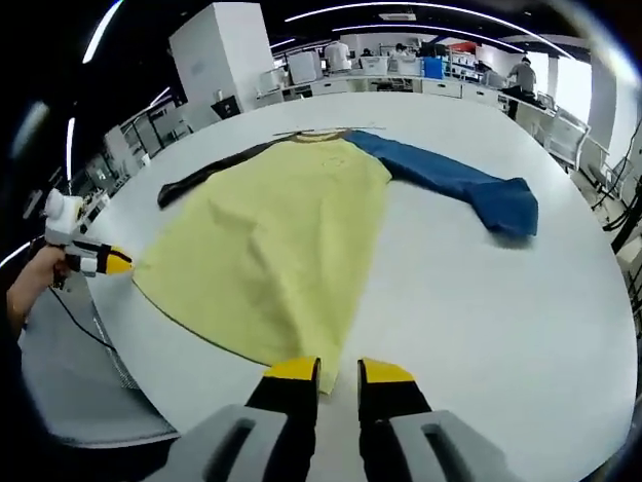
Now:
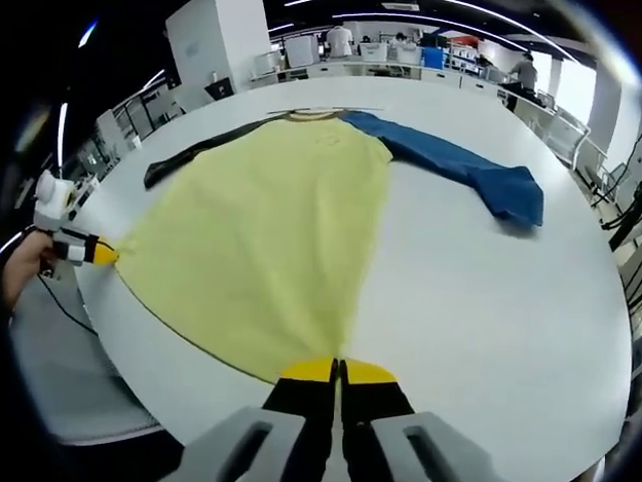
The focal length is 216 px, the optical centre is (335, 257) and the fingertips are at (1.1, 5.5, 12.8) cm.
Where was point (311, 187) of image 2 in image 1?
[317, 205]
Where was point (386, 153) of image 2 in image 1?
[386, 173]
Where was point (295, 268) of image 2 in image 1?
[302, 281]
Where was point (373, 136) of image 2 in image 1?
[374, 156]
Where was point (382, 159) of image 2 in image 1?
[382, 179]
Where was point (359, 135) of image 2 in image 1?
[361, 155]
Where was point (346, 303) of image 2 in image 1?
[347, 311]
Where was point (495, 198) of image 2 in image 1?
[489, 212]
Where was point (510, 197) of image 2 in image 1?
[504, 210]
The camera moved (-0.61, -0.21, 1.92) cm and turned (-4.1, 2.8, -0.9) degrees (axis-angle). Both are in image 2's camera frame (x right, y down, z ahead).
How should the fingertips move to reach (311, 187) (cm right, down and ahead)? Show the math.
Match in image 1: (317, 205)
Lens distortion: small
Without the rotation = (317, 205) rotated by (4.1, -2.8, 0.9) degrees = (307, 188)
Parallax in x = 307 − 311 = -4 px, too small to triangulate
Depth by eye ≈ 20.5 cm
Right of the camera ≈ -2.3 cm
Down from the camera ≈ -6.9 cm
From the fingertips = (right, down, depth) − fingertips = (-2.3, -6.9, 20.5) − (1.1, 5.5, 12.8) = (-3.4, -12.4, 7.7) cm
Would closing now pinch that exact spot? no
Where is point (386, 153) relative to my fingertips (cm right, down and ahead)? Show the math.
Match in image 1: (386, 173)
Lens distortion: small
Without the rotation = (386, 173) rotated by (4.1, -2.8, 0.9) degrees = (378, 156)
Parallax in x = 378 − 386 = -8 px, too small to triangulate
Depth by eye ≈ 22.5 cm
Right of the camera ≈ 6.0 cm
Down from the camera ≈ -12.0 cm
From the fingertips = (right, down, depth) − fingertips = (6.0, -12.0, 22.5) − (1.1, 5.5, 12.8) = (4.9, -17.5, 9.7) cm
Would closing now pinch that exact spot? no
